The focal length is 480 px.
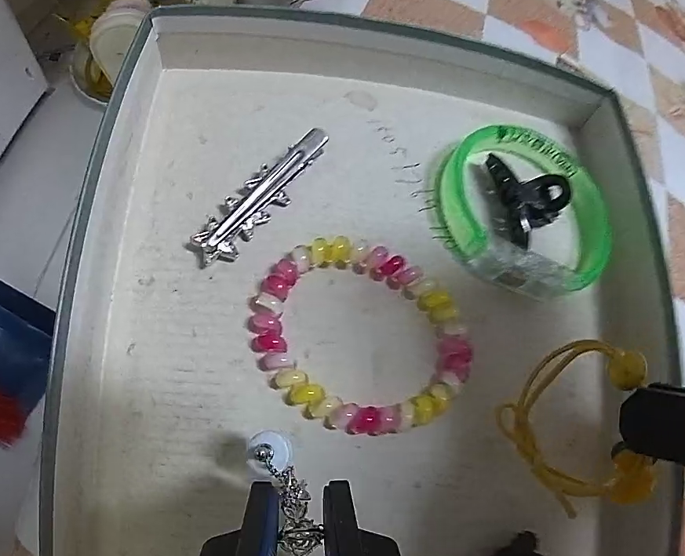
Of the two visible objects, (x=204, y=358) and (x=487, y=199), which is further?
(x=487, y=199)

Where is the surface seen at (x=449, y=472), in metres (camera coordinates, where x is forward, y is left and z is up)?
(0.152, -0.038, -0.065)

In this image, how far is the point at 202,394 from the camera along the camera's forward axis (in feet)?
0.486

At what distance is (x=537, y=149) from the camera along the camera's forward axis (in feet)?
0.661

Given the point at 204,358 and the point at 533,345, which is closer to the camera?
the point at 204,358

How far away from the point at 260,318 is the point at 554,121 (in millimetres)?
178

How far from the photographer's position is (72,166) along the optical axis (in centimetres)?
80.3

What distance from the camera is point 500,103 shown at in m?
0.217

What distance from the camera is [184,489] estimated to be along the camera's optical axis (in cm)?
13.7

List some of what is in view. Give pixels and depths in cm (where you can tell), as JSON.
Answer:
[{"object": "white tray", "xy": [192, 359], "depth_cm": 15.2}, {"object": "silver hair clip", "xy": [258, 201], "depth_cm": 17.4}, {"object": "silver dangling earring", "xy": [289, 496]}, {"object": "green bangle", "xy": [457, 201]}]

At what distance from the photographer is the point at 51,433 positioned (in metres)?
0.111

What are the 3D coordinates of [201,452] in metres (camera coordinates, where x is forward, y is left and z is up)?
(0.142, 0.045, -0.055)

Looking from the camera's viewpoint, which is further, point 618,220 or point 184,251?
point 618,220

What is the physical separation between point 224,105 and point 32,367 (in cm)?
67.1

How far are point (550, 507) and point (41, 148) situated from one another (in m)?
0.996

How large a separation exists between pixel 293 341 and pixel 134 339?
0.178ft

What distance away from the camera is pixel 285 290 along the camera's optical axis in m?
0.162

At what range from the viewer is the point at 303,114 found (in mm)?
196
